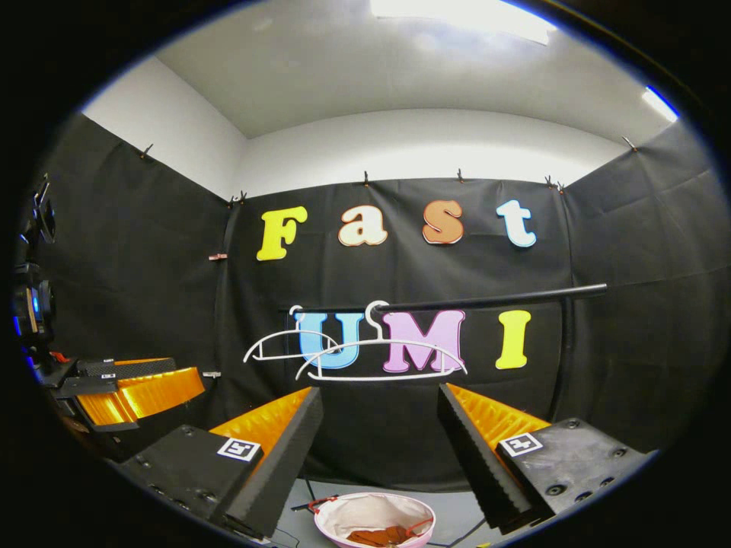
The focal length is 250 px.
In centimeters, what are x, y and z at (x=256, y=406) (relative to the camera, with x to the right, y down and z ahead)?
(-57.9, 77.7, 100.3)

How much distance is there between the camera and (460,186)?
3.740 ft

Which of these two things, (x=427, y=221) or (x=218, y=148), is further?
(x=218, y=148)

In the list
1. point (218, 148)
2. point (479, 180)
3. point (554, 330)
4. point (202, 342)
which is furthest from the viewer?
point (218, 148)

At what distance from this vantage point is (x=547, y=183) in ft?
3.464

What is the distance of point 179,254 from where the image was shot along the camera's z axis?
37.42 inches

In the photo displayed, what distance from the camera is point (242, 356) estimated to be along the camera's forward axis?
107.5 cm

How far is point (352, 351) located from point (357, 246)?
539 millimetres

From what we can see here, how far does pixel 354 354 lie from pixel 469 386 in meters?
0.518

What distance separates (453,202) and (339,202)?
584mm

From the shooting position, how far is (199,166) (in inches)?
57.11

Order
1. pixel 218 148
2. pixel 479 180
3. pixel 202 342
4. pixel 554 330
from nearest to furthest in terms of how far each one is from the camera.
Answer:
pixel 554 330 → pixel 202 342 → pixel 479 180 → pixel 218 148

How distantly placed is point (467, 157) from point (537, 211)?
730mm

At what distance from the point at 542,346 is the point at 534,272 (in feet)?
1.287

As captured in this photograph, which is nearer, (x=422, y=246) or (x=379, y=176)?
(x=422, y=246)

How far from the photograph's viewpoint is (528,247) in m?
0.977

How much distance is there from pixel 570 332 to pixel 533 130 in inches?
79.29

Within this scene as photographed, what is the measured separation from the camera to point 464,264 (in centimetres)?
102.3

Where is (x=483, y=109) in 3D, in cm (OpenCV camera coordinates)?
(108.9, -179.3, 159.3)

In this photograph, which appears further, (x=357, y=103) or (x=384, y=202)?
(x=357, y=103)

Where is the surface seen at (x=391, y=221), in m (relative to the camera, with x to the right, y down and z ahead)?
(0.124, -0.284, 1.134)

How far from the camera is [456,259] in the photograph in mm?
1035

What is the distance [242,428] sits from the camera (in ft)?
0.296
